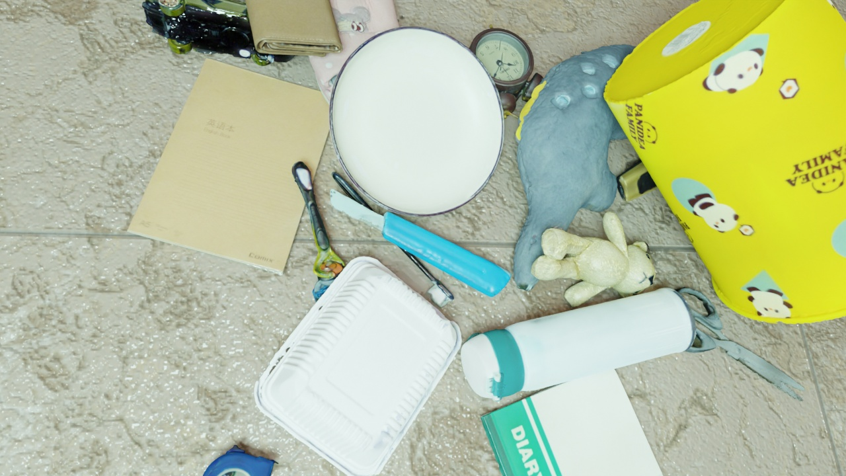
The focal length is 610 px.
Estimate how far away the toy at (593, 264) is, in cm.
60.6
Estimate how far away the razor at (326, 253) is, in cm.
59.1
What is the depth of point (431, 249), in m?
0.596
